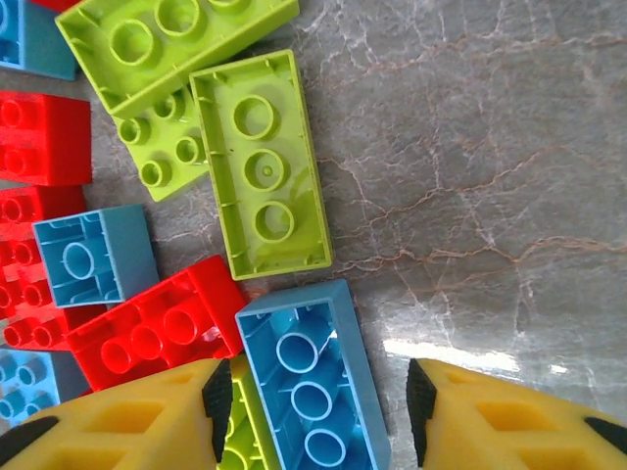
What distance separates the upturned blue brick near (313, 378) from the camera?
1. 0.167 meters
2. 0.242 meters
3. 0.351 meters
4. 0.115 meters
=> 4. 0.115 meters
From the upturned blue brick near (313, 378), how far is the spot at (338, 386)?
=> 0.010 meters.
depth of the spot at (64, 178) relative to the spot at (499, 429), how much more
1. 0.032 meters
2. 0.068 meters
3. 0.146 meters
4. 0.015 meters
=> 2. 0.068 meters
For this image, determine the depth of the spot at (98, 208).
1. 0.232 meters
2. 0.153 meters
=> 2. 0.153 meters
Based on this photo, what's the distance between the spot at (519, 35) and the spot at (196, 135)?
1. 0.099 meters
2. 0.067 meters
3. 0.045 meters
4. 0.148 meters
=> 1. 0.099 meters
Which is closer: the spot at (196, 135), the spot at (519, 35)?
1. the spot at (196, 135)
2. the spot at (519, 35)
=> 2. the spot at (519, 35)
